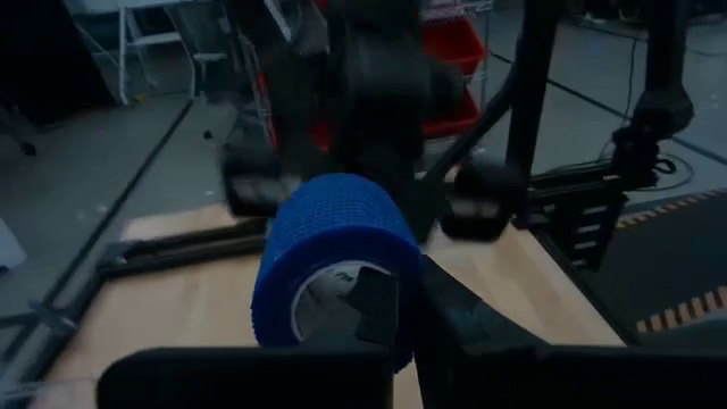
1. Tell me how far into the scene the surface at x=631, y=72 sits, measured from the camera. Round it.
3.6 m
2. the surface at x=684, y=213 vs the surface at x=70, y=27, which is further away
the surface at x=70, y=27
3. Is the surface at x=598, y=68 in excess of 6 m from the lens?
no
4. What's the z-distance of the surface at x=603, y=51 from the camera? Round it.
4.2 m
5. Based on this photo, what's the distance between the surface at x=631, y=72 and the surface at x=117, y=106? Round it.
5.6 m
6. How far off is the surface at x=598, y=68 from the surface at x=70, y=27? Round it.
5.5 m
7. Now determine: the surface at x=56, y=33 or the surface at x=117, y=106, which is farther from the camera?
the surface at x=117, y=106
8. Now find how far the surface at x=56, y=33 is from the surface at x=603, y=51. Round it.
6.0 m
